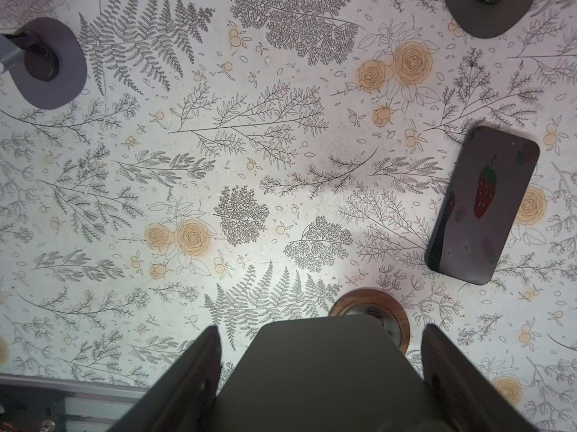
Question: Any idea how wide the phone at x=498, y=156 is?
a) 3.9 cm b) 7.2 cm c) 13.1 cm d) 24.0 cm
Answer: b) 7.2 cm

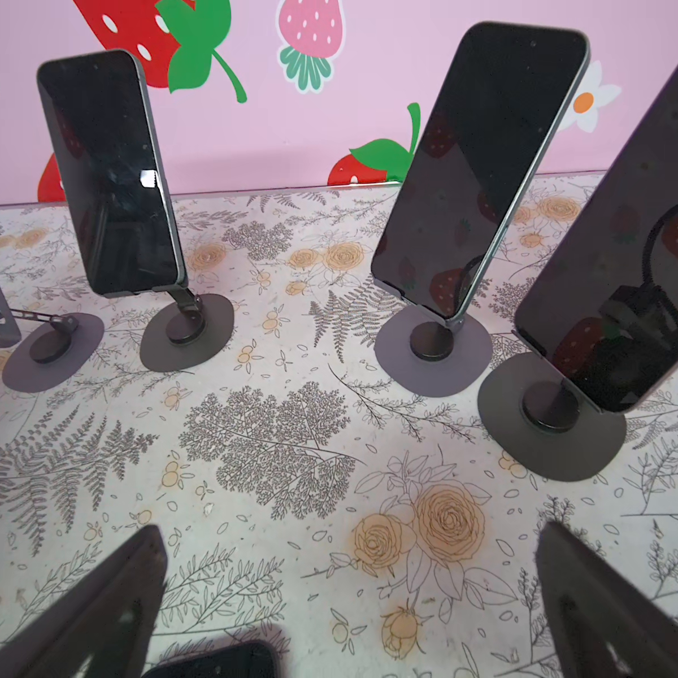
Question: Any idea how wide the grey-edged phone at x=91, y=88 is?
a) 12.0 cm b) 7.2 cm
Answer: b) 7.2 cm

